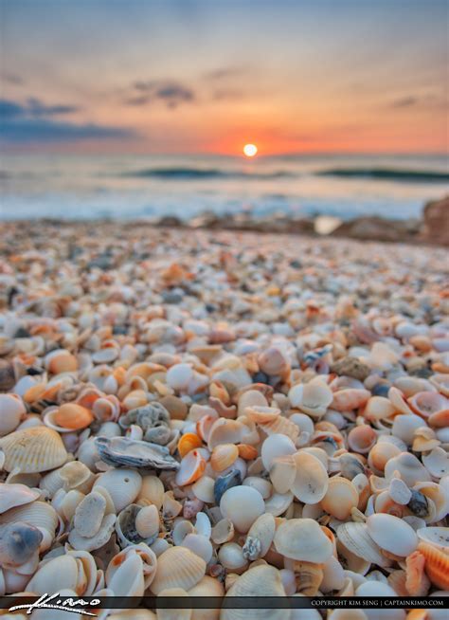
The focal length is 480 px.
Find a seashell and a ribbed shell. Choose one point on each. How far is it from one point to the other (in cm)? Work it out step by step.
Seashell: at (134, 453), depth ≈ 27.7 cm
Ribbed shell: at (178, 570), depth ≈ 22.3 cm
Offset across the image ≈ 4.8 cm
Depth offset = 27.7 - 22.3 = 5.4 cm
Straight-line distance = √(offset across the image² + depth offset²) = √(4.8² + 5.4²) = 7.2 cm
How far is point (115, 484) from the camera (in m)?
0.259
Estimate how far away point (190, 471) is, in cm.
27.4
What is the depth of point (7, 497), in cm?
24.2
